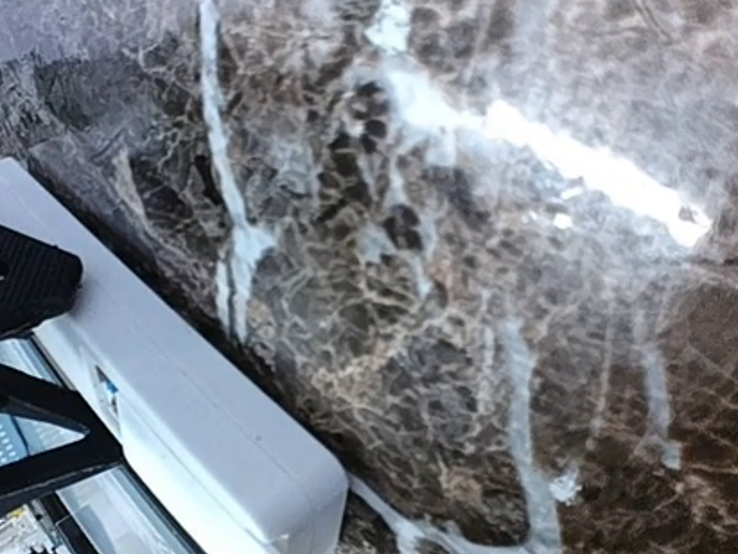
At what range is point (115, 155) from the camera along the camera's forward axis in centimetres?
11.6

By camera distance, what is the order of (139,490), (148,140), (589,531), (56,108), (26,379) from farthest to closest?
(139,490) > (26,379) > (56,108) > (148,140) > (589,531)

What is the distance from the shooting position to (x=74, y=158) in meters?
0.134

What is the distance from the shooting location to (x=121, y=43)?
0.096 m

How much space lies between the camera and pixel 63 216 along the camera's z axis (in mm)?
141

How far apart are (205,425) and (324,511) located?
0.082 ft

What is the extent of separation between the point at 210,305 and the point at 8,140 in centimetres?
11.4

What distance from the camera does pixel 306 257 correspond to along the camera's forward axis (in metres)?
0.085

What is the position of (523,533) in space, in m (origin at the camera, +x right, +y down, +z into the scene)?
(0.022, 0.034, 0.077)

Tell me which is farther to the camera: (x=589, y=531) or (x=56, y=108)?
(x=56, y=108)

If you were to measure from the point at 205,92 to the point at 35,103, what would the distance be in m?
0.085

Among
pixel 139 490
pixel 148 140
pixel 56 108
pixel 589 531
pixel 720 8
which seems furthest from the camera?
pixel 139 490

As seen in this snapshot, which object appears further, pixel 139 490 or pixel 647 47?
pixel 139 490

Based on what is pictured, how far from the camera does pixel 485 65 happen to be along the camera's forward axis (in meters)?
0.053

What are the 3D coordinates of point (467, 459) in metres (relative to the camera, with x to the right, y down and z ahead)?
(0.014, 0.024, 0.079)

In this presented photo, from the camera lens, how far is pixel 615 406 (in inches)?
2.31

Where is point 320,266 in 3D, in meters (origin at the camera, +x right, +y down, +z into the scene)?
(-0.007, -0.001, 0.084)

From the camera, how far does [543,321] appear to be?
0.201 feet

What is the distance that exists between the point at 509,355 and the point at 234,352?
6.4 cm

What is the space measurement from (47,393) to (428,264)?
14.1 cm

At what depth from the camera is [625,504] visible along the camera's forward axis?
6.2 cm

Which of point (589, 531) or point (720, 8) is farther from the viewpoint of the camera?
point (589, 531)

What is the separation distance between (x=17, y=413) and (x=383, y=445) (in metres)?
0.133
